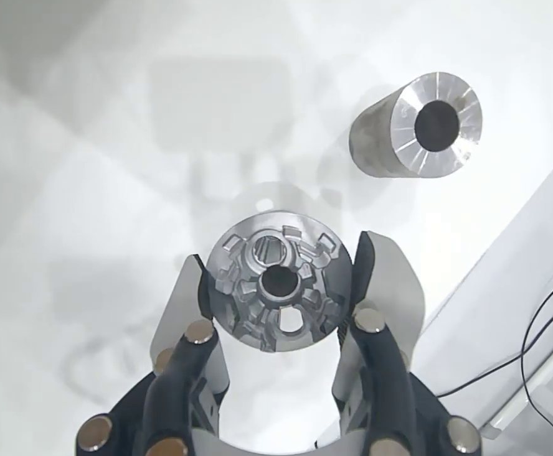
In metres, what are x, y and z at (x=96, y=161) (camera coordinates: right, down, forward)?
(-0.093, -0.034, 0.160)

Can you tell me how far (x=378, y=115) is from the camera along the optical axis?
126mm

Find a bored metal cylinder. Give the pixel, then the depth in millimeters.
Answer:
[401, 131], 110 millimeters

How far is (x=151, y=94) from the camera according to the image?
0.15 meters

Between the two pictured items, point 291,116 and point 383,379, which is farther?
point 291,116

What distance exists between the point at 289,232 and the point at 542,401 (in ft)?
4.18

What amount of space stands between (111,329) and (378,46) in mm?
216

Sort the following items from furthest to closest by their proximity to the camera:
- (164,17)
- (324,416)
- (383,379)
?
(324,416), (164,17), (383,379)

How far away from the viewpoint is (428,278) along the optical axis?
0.18 m

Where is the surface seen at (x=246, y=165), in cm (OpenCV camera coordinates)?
(-1.6, -3.3, 16.4)

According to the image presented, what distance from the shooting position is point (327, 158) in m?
0.17

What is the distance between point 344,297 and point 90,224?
0.14 meters

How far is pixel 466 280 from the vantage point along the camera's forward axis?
0.79m

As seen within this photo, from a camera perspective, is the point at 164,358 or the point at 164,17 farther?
the point at 164,17

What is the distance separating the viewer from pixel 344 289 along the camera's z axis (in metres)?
0.11

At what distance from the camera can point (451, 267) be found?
0.18 meters

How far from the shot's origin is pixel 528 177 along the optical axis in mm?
175

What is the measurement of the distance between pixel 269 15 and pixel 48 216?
15.4 centimetres
